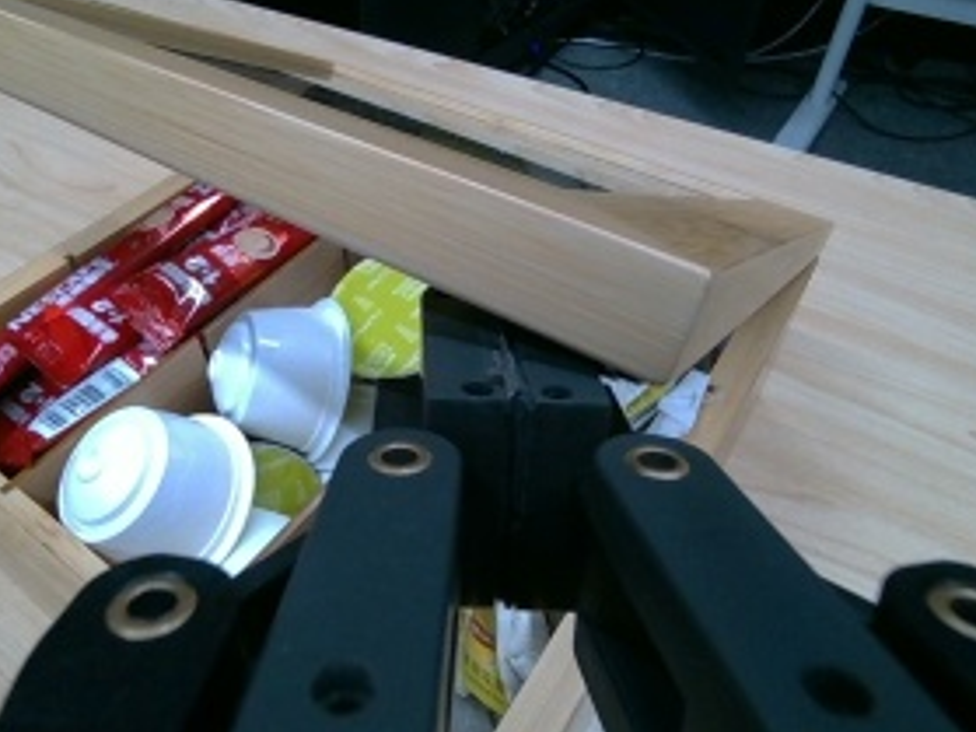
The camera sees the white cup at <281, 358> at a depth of 22.5cm.
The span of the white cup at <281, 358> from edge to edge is 4.2cm.
